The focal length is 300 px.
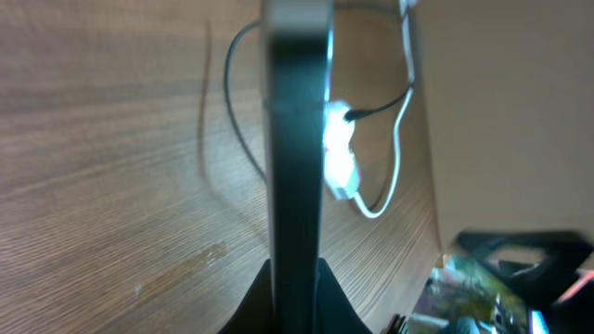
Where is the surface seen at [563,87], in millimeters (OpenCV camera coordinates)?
(584, -176, 653)

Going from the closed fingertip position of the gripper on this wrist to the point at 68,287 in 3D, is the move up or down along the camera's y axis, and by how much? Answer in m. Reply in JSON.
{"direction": "down", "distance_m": 0.046}

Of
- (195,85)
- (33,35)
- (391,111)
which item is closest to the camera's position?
(33,35)

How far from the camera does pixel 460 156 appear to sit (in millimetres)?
818

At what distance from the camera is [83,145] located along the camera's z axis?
0.685ft

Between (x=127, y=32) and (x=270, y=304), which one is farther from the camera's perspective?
(x=127, y=32)

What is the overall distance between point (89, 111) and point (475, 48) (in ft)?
2.671

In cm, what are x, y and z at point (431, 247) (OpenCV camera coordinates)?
(38.0, 22.6, 85.1)

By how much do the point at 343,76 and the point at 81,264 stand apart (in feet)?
1.411

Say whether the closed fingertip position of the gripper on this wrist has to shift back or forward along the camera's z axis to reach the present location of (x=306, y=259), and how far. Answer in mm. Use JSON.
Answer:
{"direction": "back", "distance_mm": 35}

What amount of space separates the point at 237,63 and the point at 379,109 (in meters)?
0.364

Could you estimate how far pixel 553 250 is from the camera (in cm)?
20.5

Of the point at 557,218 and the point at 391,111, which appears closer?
the point at 391,111

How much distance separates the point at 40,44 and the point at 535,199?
95.9 cm

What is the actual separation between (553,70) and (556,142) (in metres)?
0.162

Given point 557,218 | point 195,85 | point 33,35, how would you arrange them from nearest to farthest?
point 33,35, point 195,85, point 557,218

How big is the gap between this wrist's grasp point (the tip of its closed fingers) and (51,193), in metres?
0.188

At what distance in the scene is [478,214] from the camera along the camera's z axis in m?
0.842

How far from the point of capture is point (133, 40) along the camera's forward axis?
0.780 ft

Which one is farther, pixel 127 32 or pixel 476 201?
pixel 476 201

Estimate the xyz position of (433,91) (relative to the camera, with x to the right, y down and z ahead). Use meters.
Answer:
(0.368, -0.207, 0.808)

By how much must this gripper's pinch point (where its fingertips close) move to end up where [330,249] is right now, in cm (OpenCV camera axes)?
(5.1, 8.7, 35.3)

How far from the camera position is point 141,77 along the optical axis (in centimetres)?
24.2

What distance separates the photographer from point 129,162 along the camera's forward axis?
23.2 centimetres

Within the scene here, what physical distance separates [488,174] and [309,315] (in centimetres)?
88.3

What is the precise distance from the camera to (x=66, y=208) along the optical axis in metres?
0.200

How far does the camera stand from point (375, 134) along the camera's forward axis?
0.585 metres
